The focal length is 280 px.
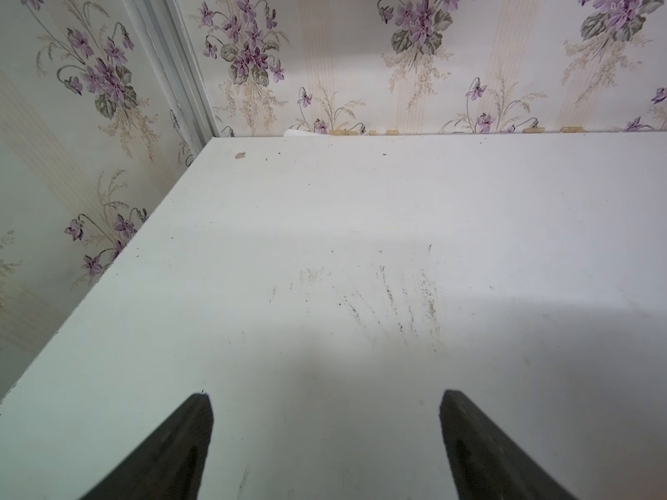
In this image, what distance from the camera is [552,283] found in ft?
0.715

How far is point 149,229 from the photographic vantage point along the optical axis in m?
0.302

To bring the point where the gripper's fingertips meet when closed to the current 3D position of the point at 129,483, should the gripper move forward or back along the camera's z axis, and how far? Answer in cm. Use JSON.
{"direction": "back", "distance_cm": 3.6}

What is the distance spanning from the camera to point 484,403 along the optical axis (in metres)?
0.169

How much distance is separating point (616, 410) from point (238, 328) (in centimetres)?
23.9

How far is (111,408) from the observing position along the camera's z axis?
18.3 centimetres

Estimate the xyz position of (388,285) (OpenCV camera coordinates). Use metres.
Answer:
(0.044, 0.027, 0.229)

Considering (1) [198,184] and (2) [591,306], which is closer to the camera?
(2) [591,306]

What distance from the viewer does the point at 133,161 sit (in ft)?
1.153

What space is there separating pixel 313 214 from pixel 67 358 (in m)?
0.229

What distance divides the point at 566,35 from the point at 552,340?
34.8 centimetres

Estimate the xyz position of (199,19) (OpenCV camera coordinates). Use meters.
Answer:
(-0.181, -0.291, 0.370)

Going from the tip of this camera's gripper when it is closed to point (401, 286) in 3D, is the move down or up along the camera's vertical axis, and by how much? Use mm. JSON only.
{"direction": "up", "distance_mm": 22}

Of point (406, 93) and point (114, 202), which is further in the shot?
point (406, 93)

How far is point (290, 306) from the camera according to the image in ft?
0.736

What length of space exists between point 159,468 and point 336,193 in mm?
273

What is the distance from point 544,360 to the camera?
0.183m

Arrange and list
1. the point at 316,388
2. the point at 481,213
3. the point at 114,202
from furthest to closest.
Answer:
the point at 114,202
the point at 481,213
the point at 316,388

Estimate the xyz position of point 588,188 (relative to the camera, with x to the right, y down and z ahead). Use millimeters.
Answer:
(254, -58, 285)

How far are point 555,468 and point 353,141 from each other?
35.6 cm

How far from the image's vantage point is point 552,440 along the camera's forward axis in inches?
6.12

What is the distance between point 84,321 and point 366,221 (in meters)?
0.260

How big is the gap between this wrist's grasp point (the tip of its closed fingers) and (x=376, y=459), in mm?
87

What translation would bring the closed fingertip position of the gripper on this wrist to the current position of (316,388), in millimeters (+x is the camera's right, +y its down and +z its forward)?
(-9, 34, 86)

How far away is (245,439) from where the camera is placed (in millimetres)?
166

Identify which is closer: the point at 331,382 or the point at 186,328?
the point at 331,382

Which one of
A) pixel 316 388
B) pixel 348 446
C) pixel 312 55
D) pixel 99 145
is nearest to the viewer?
pixel 348 446
